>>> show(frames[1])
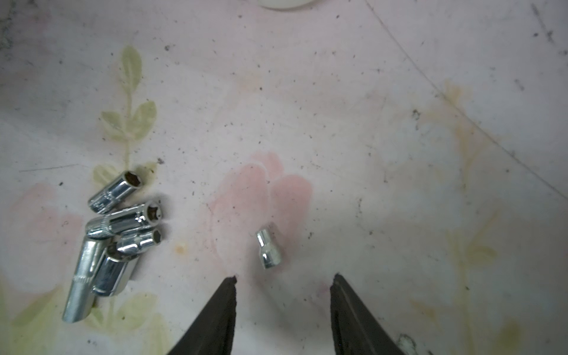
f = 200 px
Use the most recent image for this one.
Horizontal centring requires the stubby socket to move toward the right.
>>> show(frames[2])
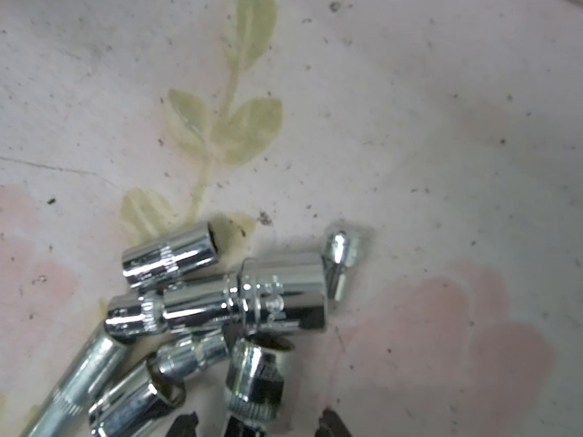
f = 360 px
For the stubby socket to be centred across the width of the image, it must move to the right.
